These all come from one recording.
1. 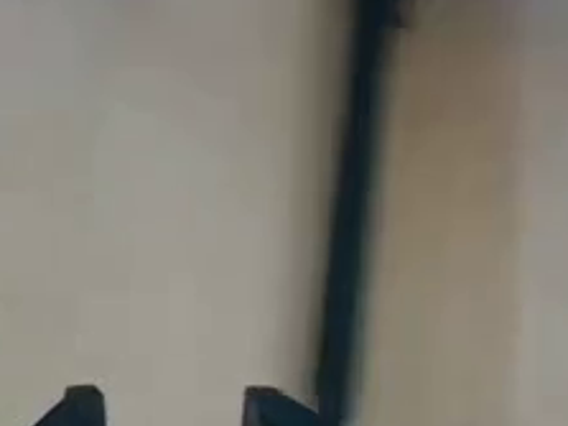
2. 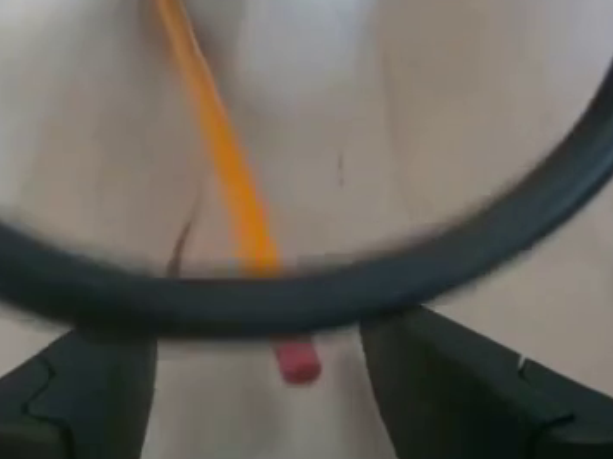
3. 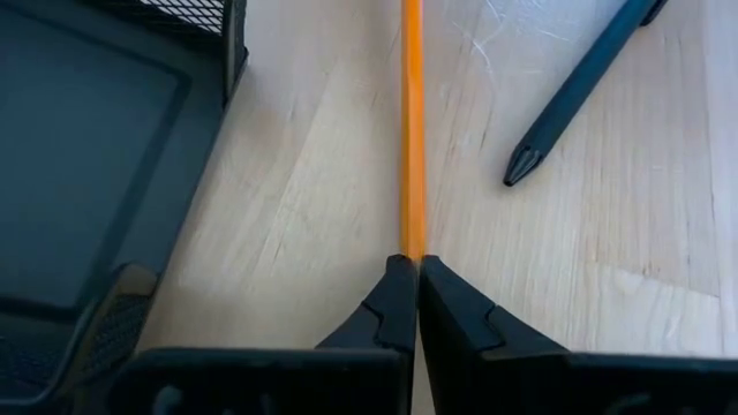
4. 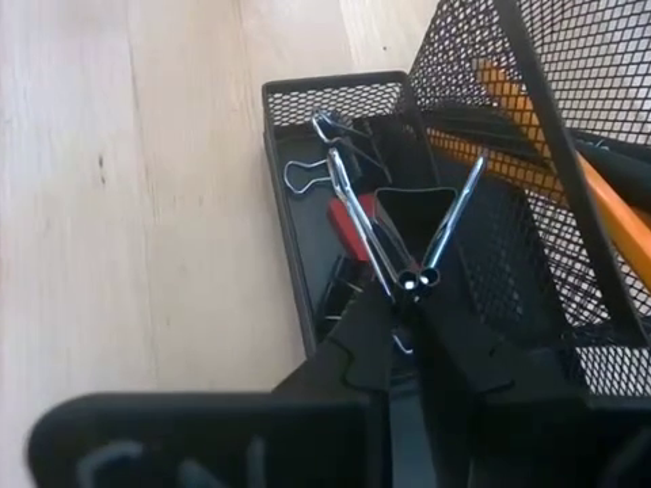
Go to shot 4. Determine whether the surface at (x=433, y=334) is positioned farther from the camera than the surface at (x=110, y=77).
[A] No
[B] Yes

A

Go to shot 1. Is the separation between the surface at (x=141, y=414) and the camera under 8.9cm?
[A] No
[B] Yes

A

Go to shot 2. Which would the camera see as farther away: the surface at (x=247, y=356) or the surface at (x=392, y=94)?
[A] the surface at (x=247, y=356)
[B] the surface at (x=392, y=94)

B

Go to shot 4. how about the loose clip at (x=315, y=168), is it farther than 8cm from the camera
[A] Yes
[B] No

A

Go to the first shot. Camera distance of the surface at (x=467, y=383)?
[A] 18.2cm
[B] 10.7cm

A

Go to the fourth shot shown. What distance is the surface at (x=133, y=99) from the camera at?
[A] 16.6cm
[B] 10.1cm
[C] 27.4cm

A

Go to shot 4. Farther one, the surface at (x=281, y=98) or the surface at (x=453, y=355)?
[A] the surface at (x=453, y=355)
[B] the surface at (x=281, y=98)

B

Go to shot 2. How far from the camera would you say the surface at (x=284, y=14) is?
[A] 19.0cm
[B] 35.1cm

A

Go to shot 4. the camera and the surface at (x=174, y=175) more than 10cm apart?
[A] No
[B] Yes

B

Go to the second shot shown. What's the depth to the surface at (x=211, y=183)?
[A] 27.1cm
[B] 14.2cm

B

